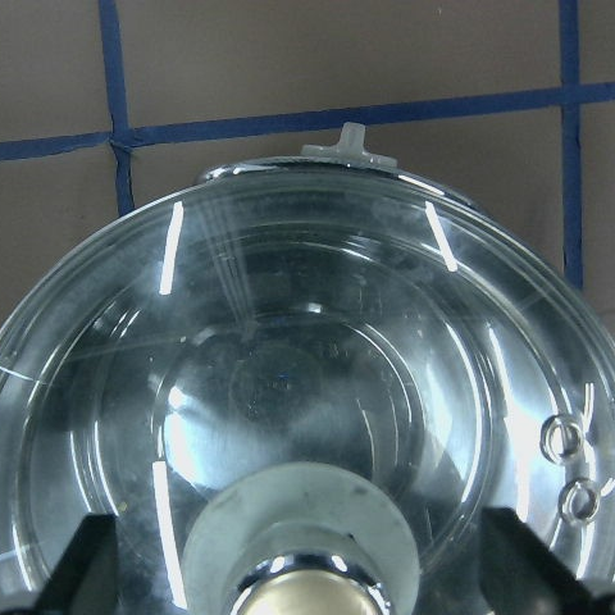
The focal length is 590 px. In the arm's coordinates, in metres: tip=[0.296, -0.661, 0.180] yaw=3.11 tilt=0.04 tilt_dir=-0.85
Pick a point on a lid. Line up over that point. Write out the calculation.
Lid: at (337, 368)
Spot straight below the gripper: (295, 526)
Error right in the picture ≈ 0.025 m
Error up in the picture ≈ 0.023 m
Picture right, in the arm's axes = (cos(yaw), sin(yaw)) = (cos(3.11), sin(3.11)) = (-1.000, 0.032)
Picture up, in the arm's axes = (-sin(yaw), cos(yaw)) = (-0.032, -1.000)
Move = error right · picture right + error up · picture up = 0.025 · (-1.000, 0.032) + 0.023 · (-0.032, -1.000) = (-0.026, -0.022) m
Goal = tip + move = (0.296, -0.661) + (-0.026, -0.022) = (0.270, -0.683) m
Distance to move = √((-0.026)² + (-0.022)²) = 0.034 m
Lined up before the move (within 0.02 m)? 0.034 ≥ 0.02, so no
